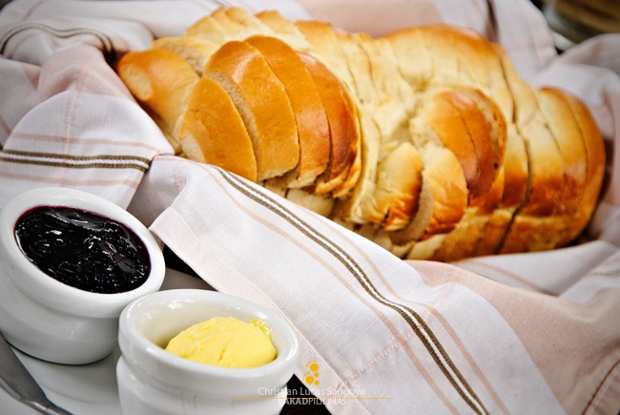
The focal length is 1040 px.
**Would the braided bread loaf go between two walls 6.6cm apart? True or false?**
false

**The braided bread loaf or the butter at (x=225, y=342) bigger?**
braided bread loaf

**What's the biggest dimension of the dark berry jam, in cm? Number only.**
5.4

**Tell me how far into the scene the braided bread loaf sits, measured from the camera. [cm] Number only.**
55.1

**Estimate depth: the dark berry jam. [cm] Number only.**
39.7

